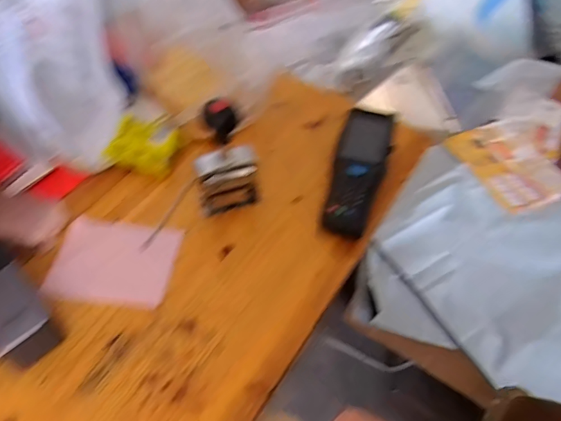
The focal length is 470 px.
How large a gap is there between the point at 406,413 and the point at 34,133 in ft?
2.66

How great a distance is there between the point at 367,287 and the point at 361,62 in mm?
467

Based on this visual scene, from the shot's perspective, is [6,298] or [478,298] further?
[478,298]

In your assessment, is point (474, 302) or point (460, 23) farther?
point (460, 23)

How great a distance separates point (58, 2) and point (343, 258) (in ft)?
1.53

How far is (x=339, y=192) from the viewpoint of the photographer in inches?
20.27

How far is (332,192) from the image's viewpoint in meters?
0.52

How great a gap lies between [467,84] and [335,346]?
0.72 meters

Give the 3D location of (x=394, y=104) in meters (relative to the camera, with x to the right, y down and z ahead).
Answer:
(0.255, -0.238, 1.045)

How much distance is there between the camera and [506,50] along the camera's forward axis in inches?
58.44

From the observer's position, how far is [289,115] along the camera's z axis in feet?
2.03

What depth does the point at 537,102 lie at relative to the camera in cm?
106.5

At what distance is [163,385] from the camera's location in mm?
419

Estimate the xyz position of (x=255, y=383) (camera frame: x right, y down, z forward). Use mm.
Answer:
(-22, 159, 427)

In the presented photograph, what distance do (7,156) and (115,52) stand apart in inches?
7.05

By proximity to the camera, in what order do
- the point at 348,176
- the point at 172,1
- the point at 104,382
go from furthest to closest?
the point at 172,1, the point at 348,176, the point at 104,382

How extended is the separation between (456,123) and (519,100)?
224 millimetres

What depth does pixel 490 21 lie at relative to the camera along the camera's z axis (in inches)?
56.60

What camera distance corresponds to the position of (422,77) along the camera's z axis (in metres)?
0.94

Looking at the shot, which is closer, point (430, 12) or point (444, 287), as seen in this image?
point (444, 287)

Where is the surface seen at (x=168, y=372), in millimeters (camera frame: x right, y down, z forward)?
(-102, 148, 426)

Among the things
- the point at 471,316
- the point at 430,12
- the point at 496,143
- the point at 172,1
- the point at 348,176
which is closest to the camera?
the point at 348,176

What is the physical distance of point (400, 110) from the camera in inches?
40.98
